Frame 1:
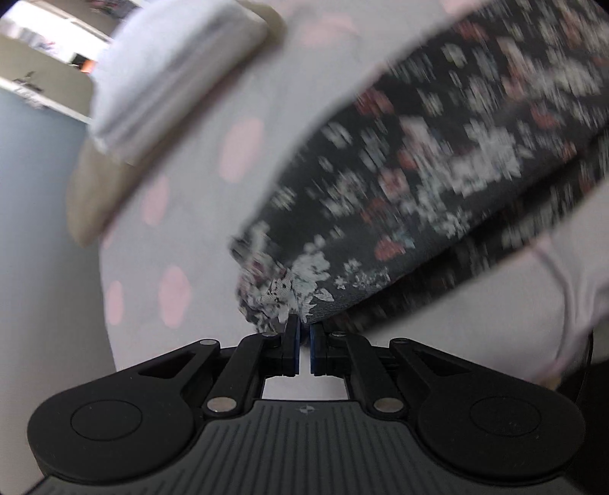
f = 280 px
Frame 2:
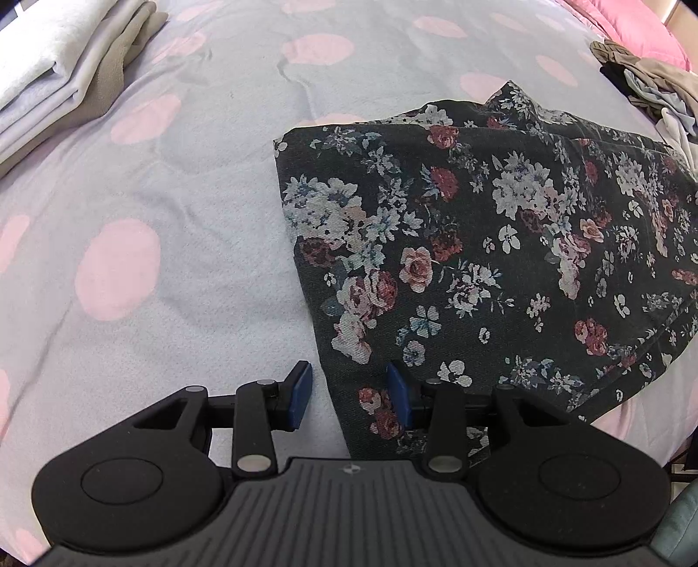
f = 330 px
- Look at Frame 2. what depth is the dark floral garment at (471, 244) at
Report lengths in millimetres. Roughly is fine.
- I'd say 172 millimetres.
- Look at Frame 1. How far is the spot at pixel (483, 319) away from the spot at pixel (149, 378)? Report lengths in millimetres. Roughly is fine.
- Just about 176 millimetres.
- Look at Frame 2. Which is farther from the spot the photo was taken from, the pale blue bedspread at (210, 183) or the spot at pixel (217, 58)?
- I'd go with the spot at pixel (217, 58).
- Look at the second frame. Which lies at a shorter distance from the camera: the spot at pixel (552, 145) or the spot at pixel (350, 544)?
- That's the spot at pixel (350, 544).
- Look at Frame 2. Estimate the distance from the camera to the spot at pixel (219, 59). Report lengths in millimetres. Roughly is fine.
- Estimated at 244 millimetres.
